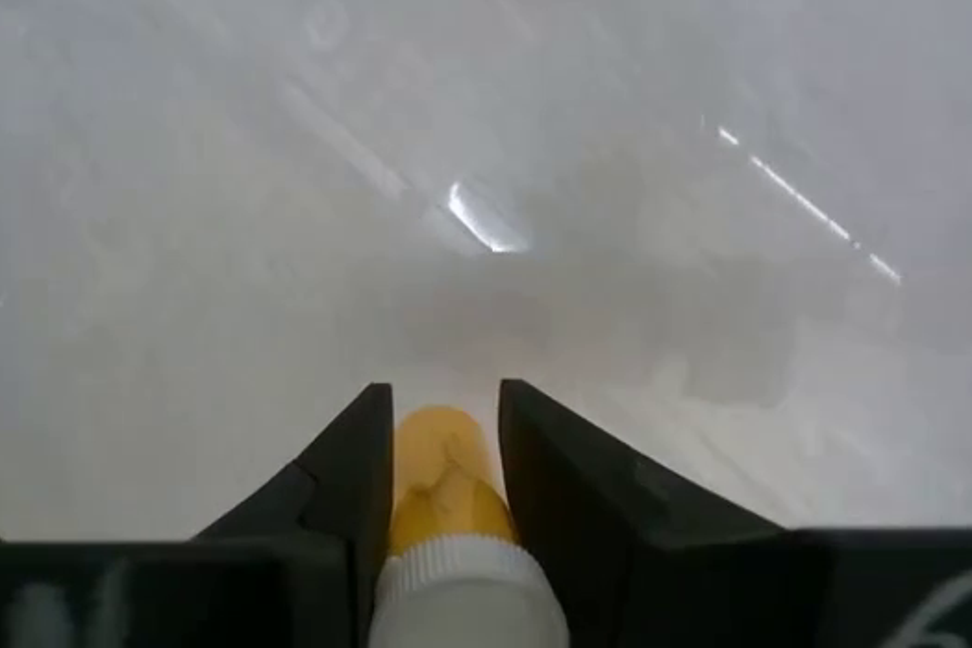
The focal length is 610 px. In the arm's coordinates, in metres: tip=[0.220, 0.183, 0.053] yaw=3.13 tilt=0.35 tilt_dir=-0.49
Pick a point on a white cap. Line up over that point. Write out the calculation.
White cap: at (458, 589)
Going straight down, the gripper lands at: (457, 416)
Offset right in the picture ≈ 0.010 m
Offset up in the picture ≈ -0.003 m
Picture right, in the arm's axes = (cos(yaw), sin(yaw)) = (cos(3.13), sin(3.13)) = (-1.000, 0.012)
Picture up, in the arm's axes = (-sin(yaw), cos(yaw)) = (-0.012, -1.000)
Move = offset right × picture right + offset up × picture up = 0.010 × (-1.000, 0.012) + (-0.003) × (-0.012, -1.000) = (-0.010, 0.003) m
Target = tip + move = (0.220, 0.183) + (-0.010, 0.003) = (0.210, 0.186) m
Length of the move = √((-0.010)² + 0.003²) = 0.010 m
Lined up before the move (within 0.02 m)? 0.010 < 0.02, so yes
